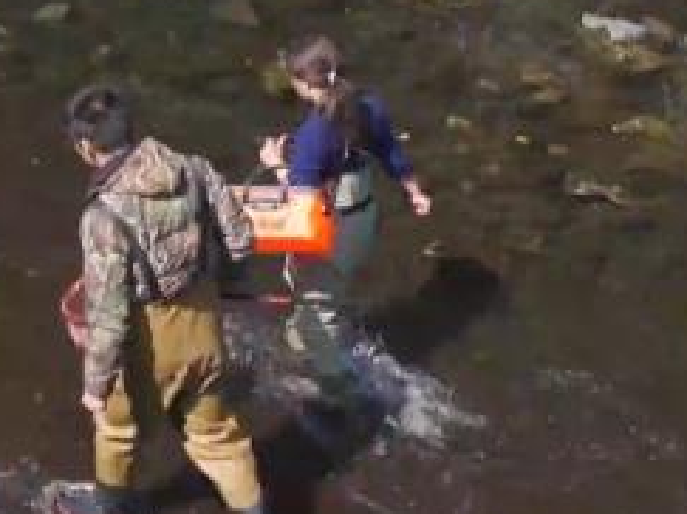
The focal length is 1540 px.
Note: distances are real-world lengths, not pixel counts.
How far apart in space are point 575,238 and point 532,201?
56 centimetres

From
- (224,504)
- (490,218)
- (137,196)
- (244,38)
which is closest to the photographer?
(137,196)

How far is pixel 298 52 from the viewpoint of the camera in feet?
24.0

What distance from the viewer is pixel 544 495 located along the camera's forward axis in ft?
26.5

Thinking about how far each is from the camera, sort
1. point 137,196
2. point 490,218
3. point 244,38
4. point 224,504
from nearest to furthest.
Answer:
point 137,196 → point 224,504 → point 490,218 → point 244,38

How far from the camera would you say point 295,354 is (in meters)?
8.84

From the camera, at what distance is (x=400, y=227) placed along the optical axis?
1053 cm

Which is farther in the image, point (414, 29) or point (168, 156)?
point (414, 29)

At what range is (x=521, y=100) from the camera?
12.7m

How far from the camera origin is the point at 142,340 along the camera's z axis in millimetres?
6612

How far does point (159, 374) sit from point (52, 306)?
2759 millimetres

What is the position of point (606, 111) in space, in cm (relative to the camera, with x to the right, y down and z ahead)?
(210, -117, 1266)

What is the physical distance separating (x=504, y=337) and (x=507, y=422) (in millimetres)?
903

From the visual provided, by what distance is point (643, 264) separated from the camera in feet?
34.2

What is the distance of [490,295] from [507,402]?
3.99ft

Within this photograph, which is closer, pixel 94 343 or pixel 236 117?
pixel 94 343

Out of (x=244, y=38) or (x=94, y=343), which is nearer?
(x=94, y=343)

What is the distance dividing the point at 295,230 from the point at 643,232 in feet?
13.2

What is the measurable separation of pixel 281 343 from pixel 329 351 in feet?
1.94

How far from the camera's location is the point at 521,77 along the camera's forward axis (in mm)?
13140

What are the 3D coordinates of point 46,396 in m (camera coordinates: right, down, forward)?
(-1.64, 0.78, 8.41)

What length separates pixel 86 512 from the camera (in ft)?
24.1

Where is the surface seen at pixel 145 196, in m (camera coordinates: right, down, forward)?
(-0.81, -0.25, 6.28)
